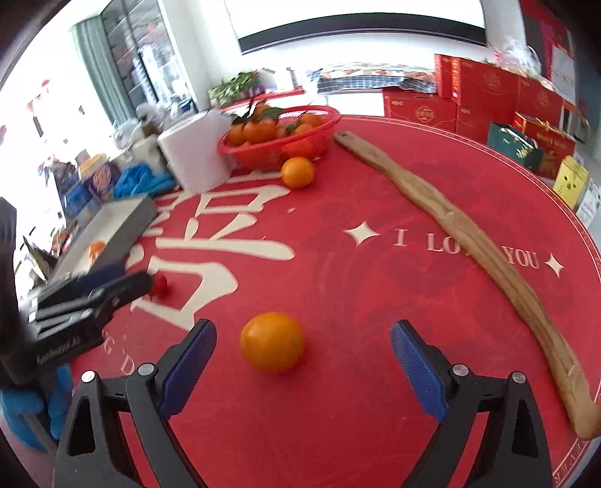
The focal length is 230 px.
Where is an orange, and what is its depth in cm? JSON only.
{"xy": [271, 342], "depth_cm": 11.0}
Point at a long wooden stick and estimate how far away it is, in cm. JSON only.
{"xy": [470, 240], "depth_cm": 14.6}
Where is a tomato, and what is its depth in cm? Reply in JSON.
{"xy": [162, 284], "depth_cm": 18.6}
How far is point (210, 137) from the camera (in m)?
0.255
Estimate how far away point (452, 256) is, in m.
0.151
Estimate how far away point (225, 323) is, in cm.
15.6
